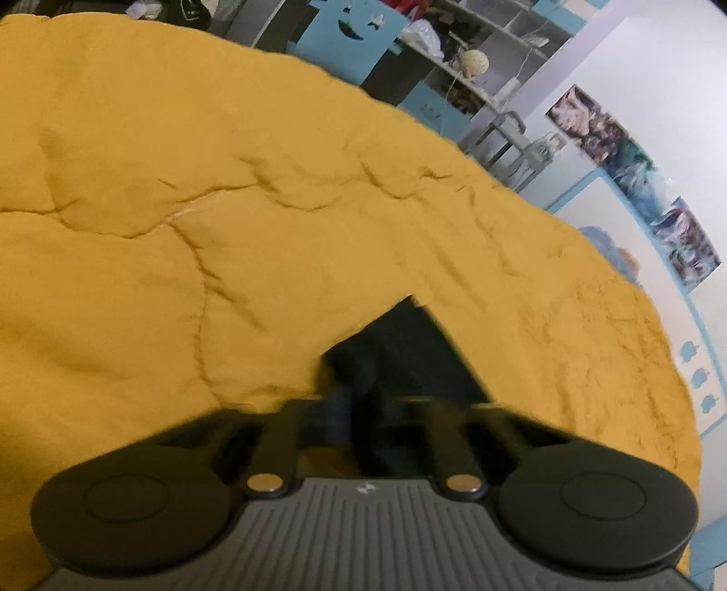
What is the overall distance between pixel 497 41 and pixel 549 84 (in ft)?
1.551

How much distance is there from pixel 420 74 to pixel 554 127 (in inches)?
32.76

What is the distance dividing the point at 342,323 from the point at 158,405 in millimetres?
116

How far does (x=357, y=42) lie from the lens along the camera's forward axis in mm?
1256

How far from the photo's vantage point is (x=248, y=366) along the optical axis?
137mm

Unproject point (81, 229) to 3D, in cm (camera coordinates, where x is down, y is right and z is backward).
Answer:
(-3.1, -11.7, -10.0)

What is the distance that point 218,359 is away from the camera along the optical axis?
0.127 m

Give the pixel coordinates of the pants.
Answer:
[400,346]

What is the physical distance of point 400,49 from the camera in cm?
154.0

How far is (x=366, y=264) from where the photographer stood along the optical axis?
241mm

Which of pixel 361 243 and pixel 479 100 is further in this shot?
pixel 479 100

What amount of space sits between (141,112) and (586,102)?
6.863 ft

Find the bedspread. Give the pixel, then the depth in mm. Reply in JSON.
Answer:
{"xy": [227, 205], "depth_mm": 169}

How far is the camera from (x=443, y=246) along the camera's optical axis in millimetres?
332

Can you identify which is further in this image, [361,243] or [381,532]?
[361,243]

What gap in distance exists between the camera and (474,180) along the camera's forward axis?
18.61 inches

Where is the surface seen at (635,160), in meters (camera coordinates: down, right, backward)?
(-0.758, 1.423, -1.223)

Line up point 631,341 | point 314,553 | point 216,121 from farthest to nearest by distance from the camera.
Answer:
1. point 631,341
2. point 216,121
3. point 314,553

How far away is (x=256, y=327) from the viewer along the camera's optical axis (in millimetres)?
150
